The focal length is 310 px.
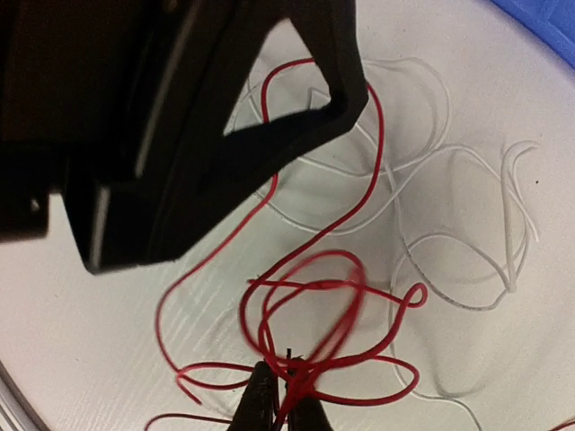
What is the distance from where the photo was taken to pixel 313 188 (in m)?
0.12

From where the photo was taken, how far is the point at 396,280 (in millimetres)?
114

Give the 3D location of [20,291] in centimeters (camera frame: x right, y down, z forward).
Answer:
(-17.3, 5.0, 14.9)

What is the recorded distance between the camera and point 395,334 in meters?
0.11

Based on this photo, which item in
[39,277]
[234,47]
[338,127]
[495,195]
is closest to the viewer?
[234,47]

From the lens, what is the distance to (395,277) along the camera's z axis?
115mm

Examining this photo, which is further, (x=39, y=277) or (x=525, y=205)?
(x=39, y=277)

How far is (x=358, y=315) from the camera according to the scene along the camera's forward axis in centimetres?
11.5

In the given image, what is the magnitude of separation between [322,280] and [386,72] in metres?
0.10

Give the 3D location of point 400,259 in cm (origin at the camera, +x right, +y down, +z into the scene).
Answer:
(4.7, 1.7, 11.5)

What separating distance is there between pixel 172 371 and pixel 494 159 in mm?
175

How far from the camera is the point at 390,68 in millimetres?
123

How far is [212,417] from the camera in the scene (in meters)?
0.12

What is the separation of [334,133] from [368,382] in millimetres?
98

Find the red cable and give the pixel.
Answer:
[355, 301]

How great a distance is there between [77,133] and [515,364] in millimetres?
167

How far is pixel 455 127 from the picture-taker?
11.5 centimetres

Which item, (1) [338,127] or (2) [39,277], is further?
(2) [39,277]
